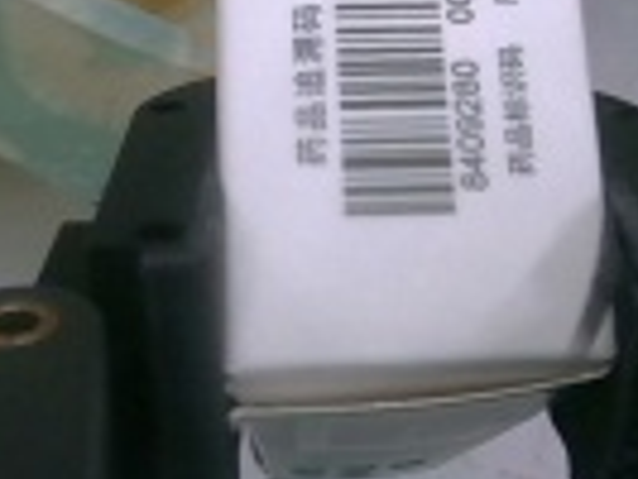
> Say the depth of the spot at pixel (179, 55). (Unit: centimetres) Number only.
19.7
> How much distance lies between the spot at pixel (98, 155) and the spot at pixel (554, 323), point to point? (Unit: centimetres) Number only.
13.9
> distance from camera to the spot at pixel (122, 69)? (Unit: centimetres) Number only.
19.4
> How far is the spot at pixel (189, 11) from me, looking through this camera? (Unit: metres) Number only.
0.275
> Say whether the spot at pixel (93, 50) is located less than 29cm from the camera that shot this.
yes
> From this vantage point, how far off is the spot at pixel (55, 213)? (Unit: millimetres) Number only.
249
